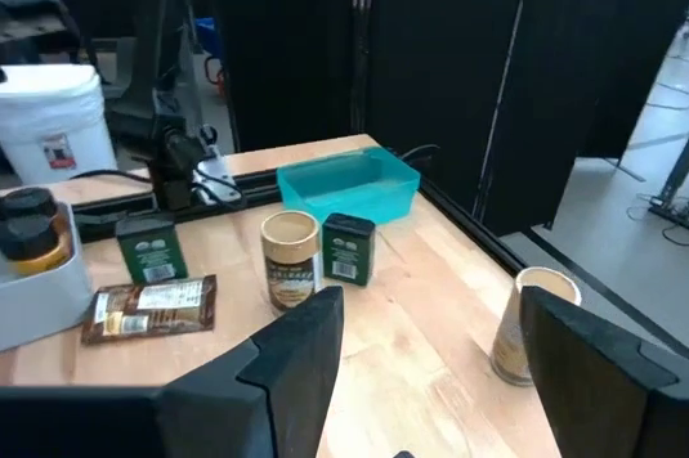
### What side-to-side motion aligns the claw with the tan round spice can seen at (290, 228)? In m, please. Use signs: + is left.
0.116

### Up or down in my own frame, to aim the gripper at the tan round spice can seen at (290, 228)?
down

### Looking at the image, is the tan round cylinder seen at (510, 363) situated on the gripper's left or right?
right

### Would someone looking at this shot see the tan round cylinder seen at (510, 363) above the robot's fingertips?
No.

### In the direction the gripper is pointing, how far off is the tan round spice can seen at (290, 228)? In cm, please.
30.8

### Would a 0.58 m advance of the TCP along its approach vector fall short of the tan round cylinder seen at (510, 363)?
No.

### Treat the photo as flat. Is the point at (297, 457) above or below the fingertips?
Below.

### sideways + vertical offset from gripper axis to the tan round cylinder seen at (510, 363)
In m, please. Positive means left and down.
-0.104, 0.210

